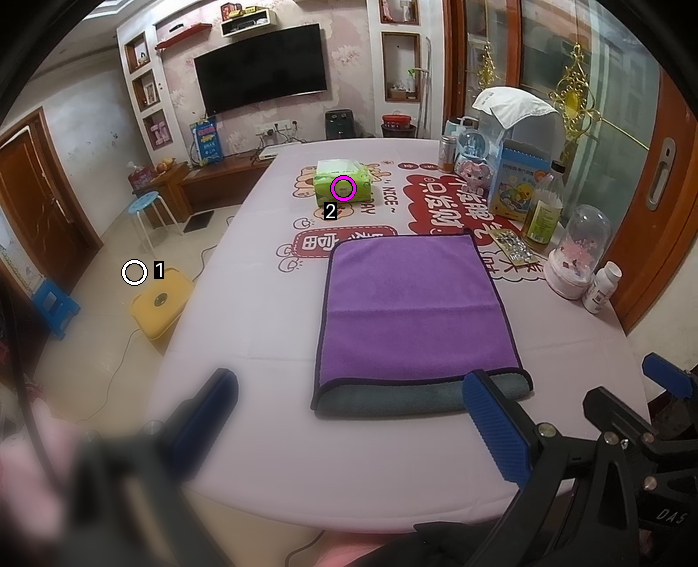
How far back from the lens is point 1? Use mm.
1760 mm.
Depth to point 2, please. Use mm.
593 mm.
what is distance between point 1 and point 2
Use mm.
2155 mm.
